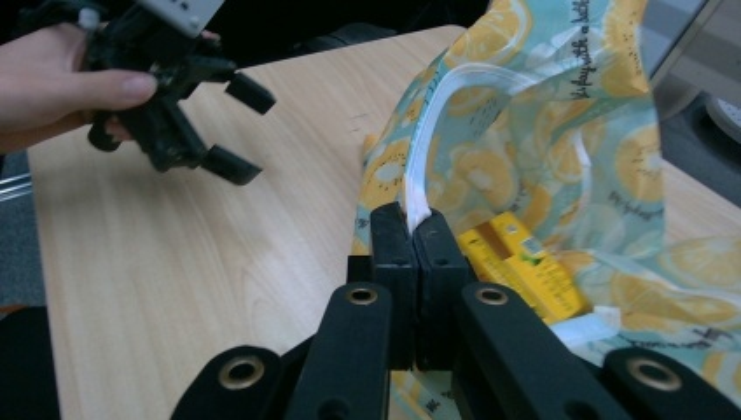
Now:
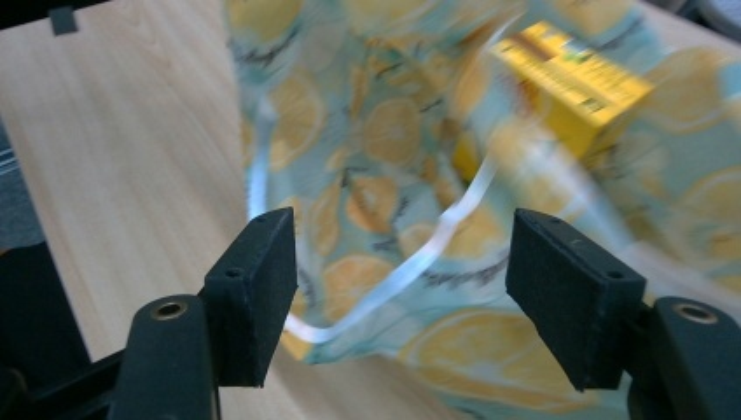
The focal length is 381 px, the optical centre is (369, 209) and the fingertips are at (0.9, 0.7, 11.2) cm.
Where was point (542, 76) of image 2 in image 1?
[496, 278]
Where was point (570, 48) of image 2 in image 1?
[527, 247]
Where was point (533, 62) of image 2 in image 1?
[491, 260]
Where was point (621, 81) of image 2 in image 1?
[564, 290]
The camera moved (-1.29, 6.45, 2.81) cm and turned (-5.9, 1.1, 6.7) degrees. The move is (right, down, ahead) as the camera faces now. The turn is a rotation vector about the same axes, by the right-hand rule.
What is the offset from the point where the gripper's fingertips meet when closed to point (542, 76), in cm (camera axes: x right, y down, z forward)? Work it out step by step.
Same point in image 1: (496, 278)
Lens distortion: small
Corrected for the turn = (496, 278) rotated by (5.9, -1.1, -6.7) degrees = (491, 223)
Parallax in y = 223 − 76 = 147 px
Pixels from centre = 223 − 209 = 14 px
Depth = (focal length × move down − pixels from centre × move ahead) ÷ parallax = (381 × 6.45 − 14 × 2.81) ÷ 147 = (2457.45 − 39.34) ÷ 147 = 2418.11 ÷ 147 = 16.4 cm
Right of the camera = (x − centre x) × depth ÷ focal length = (542 − 369) × 16.4 ÷ 381 = 7.4 cm
Down from the camera = (y − centre y) × depth ÷ focal length = (76 − 209) × 16.4 ÷ 381 = -5.7 cm
From the fingertips = (right, down, depth) − fingertips = (7.4, -5.7, 16.4) − (0.9, 0.7, 11.2) = (6.5, -6.4, 5.2) cm
Is that point where the fingertips would close? no
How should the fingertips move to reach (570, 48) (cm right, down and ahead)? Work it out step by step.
Same point in image 1: (527, 247)
Lens distortion: small
Corrected for the turn = (527, 247) rotated by (5.9, -1.1, -6.7) degrees = (519, 190)
Parallax in y = 190 − 48 = 142 px
Pixels from centre = 190 − 209 = -19 px
Depth = (focal length × move down − pixels from centre × move ahead) ÷ parallax = (381 × 6.45 − (-19) × 2.81) ÷ 142 = (2457.45 − (-53.39)) ÷ 142 = 2510.84 ÷ 142 = 17.7 cm
Right of the camera = (x − centre x) × depth ÷ focal length = (570 − 369) × 17.7 ÷ 381 = 9.3 cm
Down from the camera = (y − centre y) × depth ÷ focal length = (48 − 209) × 17.7 ÷ 381 = -7.5 cm
From the fingertips = (right, down, depth) − fingertips = (9.3, -7.5, 17.7) − (0.9, 0.7, 11.2) = (8.4, -8.2, 6.5) cm
Is that point where the fingertips would close? no
